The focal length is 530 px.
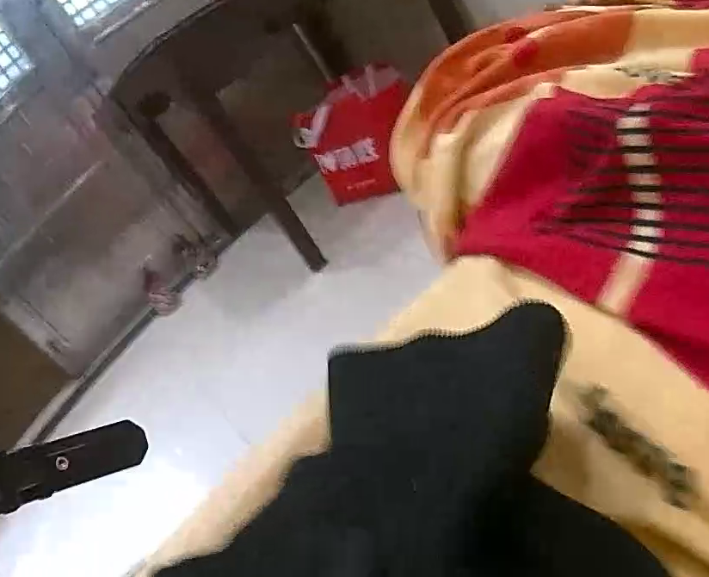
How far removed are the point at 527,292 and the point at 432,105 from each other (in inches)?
11.28

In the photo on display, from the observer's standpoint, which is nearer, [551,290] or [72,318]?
[551,290]

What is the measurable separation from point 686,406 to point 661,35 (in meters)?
0.381

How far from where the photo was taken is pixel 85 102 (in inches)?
70.42

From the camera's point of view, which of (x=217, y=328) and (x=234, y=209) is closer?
(x=217, y=328)

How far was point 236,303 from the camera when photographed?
1661 mm

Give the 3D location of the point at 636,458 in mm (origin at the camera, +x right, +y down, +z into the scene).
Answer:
(94, 53, 153)

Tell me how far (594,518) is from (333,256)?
1424 mm

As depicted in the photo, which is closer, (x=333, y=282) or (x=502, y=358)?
(x=502, y=358)

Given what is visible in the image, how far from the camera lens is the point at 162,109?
1.804 m

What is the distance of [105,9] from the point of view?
1710mm

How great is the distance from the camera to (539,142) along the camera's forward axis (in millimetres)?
278

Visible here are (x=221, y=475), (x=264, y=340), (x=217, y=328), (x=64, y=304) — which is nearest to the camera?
(x=221, y=475)

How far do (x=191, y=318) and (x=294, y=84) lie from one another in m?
1.098

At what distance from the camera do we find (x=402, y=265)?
1.324 metres

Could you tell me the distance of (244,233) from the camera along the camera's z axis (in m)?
2.076

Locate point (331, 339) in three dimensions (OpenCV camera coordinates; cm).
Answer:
(-5.3, 11.9, 124.0)

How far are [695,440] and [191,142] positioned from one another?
2.062 metres

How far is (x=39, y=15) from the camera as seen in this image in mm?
1571

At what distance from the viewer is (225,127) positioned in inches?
49.00

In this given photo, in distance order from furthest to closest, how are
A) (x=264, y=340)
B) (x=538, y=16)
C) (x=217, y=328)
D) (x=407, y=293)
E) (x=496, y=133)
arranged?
(x=217, y=328)
(x=264, y=340)
(x=407, y=293)
(x=538, y=16)
(x=496, y=133)

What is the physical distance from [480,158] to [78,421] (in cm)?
180.2

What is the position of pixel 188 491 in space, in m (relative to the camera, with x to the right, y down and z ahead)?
(-0.384, 0.443, 1.102)
